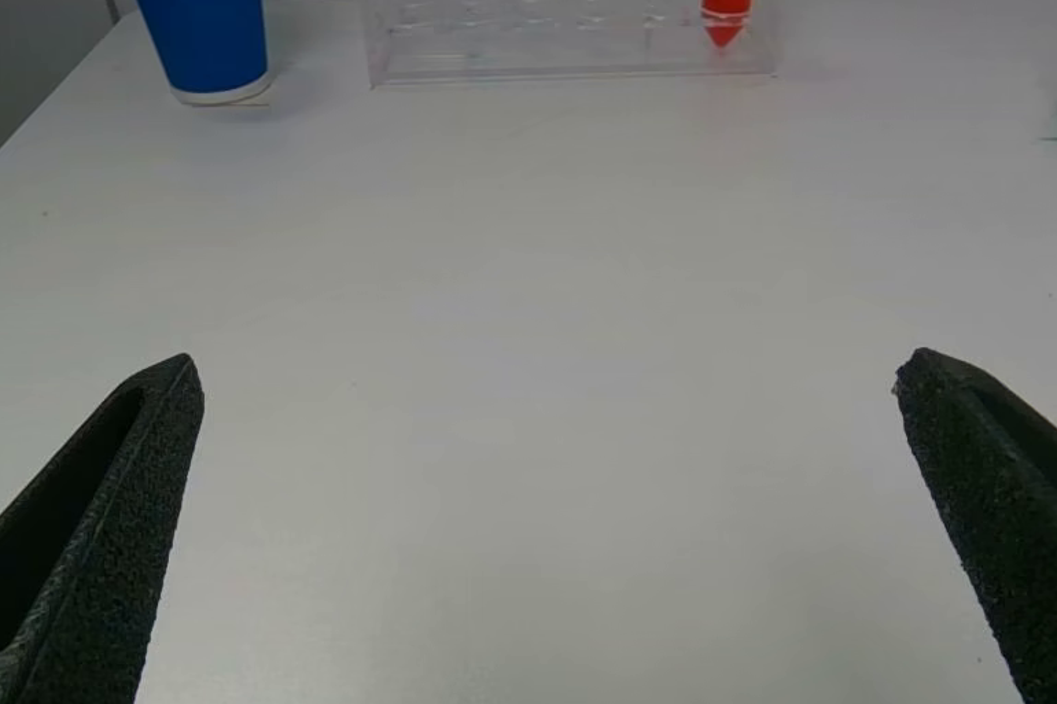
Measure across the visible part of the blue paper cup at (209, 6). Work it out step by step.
Real size ~ 6.4 cm
Endpoints: (143, 13), (261, 2)
Size in pixels = sqrt((261 - 143)**2 + (13 - 2)**2) = 119 px
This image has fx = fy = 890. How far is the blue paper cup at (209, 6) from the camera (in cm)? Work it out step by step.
Distance from the camera = focal length * real size / size in pixels = 890 * 6.4 / 119 = 47.9 cm
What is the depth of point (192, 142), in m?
0.476
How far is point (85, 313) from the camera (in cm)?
36.2
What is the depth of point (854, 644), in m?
0.236
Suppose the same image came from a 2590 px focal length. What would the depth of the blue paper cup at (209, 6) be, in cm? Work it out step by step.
Distance from the camera = focal length * real size / size in pixels = 2590 * 6.4 / 119 = 139.3 cm
